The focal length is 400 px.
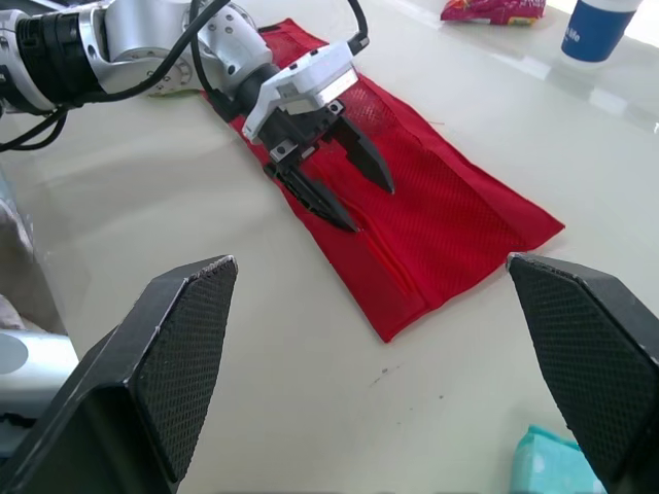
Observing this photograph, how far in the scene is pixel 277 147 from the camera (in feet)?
1.017

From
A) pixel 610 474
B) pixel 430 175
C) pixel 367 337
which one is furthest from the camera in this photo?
pixel 430 175

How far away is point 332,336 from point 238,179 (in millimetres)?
190

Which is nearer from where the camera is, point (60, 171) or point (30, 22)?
point (30, 22)

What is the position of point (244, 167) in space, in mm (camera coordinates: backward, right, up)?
(-402, -84, 81)

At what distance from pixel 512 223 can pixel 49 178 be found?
44.3 cm

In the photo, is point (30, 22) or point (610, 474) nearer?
point (610, 474)

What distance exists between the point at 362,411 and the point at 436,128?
1.015 ft

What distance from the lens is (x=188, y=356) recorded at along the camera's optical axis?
0.072m

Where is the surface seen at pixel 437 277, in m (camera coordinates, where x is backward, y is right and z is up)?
(-0.301, 0.082, -0.022)

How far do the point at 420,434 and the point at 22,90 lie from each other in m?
0.378

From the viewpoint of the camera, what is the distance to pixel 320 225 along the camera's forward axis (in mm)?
344

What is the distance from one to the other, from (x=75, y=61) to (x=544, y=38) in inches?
23.38

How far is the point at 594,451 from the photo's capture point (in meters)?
0.070

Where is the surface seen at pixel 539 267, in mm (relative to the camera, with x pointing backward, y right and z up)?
(-88, 47, -4)

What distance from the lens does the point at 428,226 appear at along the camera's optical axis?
33.2 cm

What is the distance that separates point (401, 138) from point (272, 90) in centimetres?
17.6

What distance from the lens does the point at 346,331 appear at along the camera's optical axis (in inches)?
11.21

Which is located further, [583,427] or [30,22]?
[30,22]

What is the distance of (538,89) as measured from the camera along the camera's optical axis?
488 mm

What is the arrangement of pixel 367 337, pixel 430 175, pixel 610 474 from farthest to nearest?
1. pixel 430 175
2. pixel 367 337
3. pixel 610 474

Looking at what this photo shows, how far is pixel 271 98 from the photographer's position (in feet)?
0.916

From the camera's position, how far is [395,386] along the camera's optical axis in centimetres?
26.0
